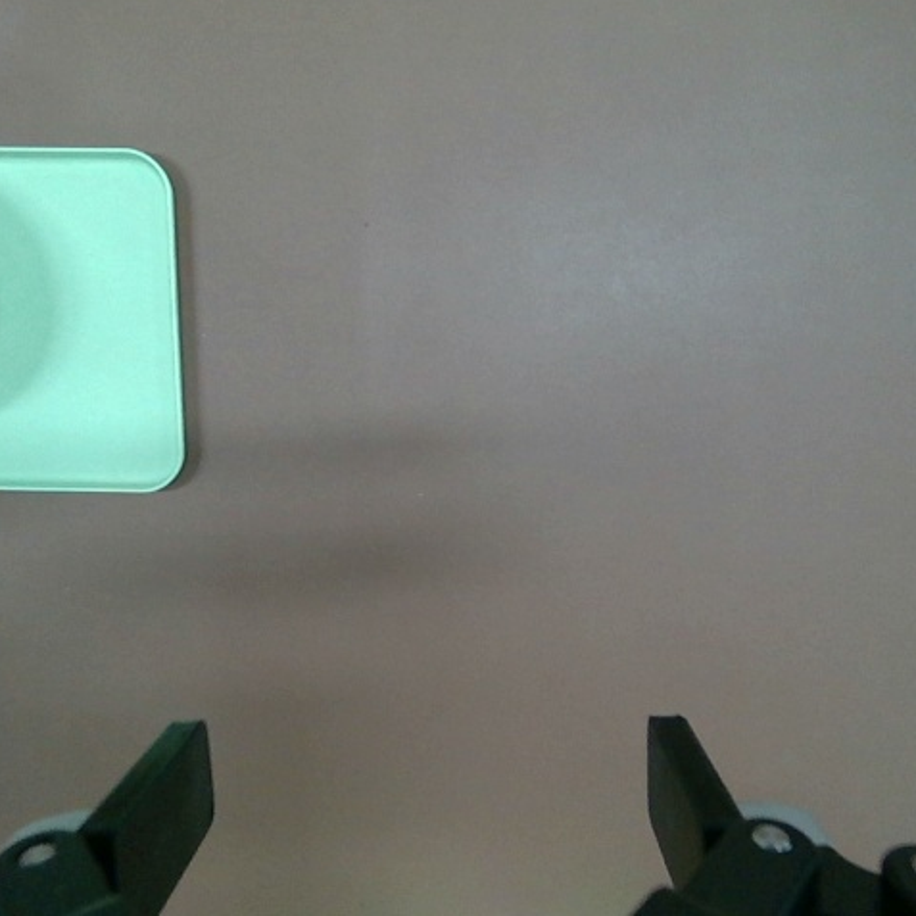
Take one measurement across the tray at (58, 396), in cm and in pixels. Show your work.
Actual size ≈ 26.8 cm
Opposite edges: (22, 148), (22, 488)
Size in pixels = 488 − 148 = 340 px
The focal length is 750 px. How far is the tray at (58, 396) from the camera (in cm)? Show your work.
Distance = focal length × actual size ÷ size in pixels = 750 × 26.8 ÷ 340 = 59.1 cm
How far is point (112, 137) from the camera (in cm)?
56.6
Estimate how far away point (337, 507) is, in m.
0.609
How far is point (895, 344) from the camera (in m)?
0.576
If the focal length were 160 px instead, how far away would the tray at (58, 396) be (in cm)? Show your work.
Distance = focal length × actual size ÷ size in pixels = 160 × 26.8 ÷ 340 = 12.6 cm
